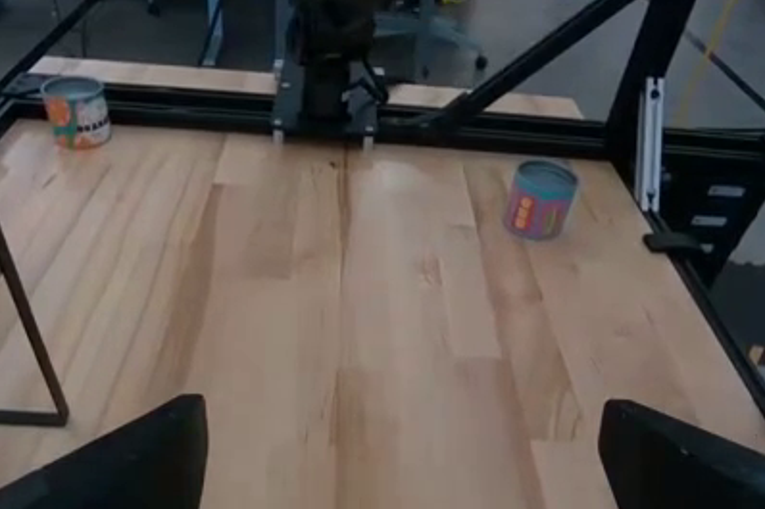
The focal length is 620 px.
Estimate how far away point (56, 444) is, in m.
0.409
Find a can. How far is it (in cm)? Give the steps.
Position in the image: (74, 95)
Edge pixels: (69, 78), (83, 148)
Apparent size = √((83 − 69)² + (148 − 78)²) = 71 px
Physical size ≈ 7.9 cm
Distance = focal length × physical size / apparent size = 620 × 7.9 / 71 = 69.0 cm
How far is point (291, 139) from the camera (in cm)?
74.9
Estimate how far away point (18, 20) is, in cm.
334.3
